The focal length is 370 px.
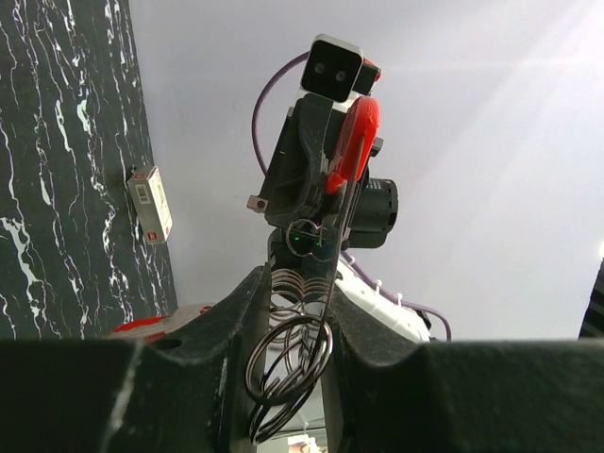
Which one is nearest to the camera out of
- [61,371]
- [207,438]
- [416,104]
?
[61,371]

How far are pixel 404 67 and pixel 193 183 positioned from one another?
465mm

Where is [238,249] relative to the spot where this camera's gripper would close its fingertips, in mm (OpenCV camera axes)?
(-117, 24, 628)

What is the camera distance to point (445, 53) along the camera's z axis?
0.698m

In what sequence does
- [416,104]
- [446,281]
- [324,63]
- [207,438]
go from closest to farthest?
[207,438], [324,63], [416,104], [446,281]

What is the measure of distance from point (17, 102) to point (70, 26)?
0.156m

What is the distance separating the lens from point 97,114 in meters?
0.467

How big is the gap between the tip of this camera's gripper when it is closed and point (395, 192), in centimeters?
25.2

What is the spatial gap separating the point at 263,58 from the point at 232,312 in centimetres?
68.2

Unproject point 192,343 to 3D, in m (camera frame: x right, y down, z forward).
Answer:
(-0.021, 0.023, 0.073)

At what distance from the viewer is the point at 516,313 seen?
84.6 centimetres

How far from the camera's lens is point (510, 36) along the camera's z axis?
2.284 feet

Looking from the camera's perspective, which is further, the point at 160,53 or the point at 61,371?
the point at 160,53

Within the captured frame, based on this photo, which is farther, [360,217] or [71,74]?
[71,74]

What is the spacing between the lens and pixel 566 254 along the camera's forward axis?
81.0 cm

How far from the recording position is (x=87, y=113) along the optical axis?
17.26 inches

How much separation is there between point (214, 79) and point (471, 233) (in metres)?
0.609

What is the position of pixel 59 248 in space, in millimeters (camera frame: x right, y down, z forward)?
(-232, 19, 362)

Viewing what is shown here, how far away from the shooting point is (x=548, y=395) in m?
0.031

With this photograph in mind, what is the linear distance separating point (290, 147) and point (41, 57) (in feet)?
0.923

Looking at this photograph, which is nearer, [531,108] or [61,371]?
[61,371]

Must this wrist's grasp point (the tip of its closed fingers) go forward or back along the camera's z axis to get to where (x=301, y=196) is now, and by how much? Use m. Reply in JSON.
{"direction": "forward", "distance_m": 0.067}

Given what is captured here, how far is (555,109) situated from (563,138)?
63 mm

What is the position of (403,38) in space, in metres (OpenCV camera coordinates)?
(0.203, -0.358, 0.689)

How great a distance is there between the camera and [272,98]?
70.5cm

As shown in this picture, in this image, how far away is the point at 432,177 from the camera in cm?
75.3

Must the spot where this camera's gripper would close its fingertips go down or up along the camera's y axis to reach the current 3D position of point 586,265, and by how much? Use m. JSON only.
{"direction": "down", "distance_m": 0.063}
